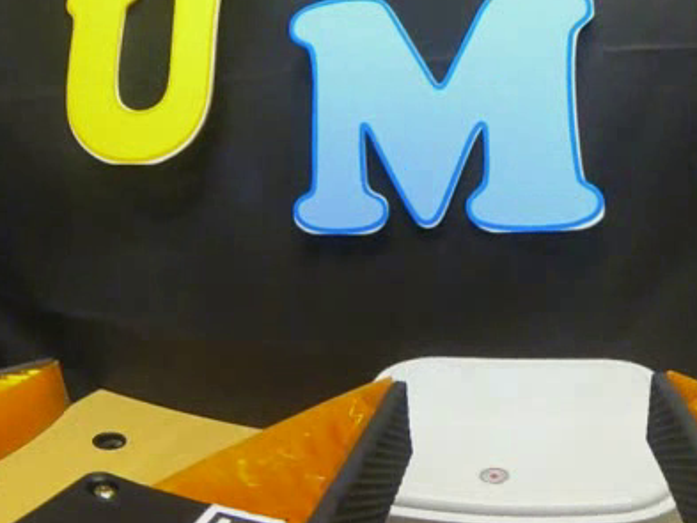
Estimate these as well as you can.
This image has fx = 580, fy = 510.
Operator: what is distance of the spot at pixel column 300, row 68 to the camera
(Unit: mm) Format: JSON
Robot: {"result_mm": 628}
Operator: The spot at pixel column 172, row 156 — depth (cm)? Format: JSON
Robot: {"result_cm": 70.8}
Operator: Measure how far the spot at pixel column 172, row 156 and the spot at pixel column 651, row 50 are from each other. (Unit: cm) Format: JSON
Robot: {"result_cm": 60.2}
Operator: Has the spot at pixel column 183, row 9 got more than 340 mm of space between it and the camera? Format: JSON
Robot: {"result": true}
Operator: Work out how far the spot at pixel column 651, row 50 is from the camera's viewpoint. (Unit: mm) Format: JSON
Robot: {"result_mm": 502}
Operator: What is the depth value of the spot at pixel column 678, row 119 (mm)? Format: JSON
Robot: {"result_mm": 515}
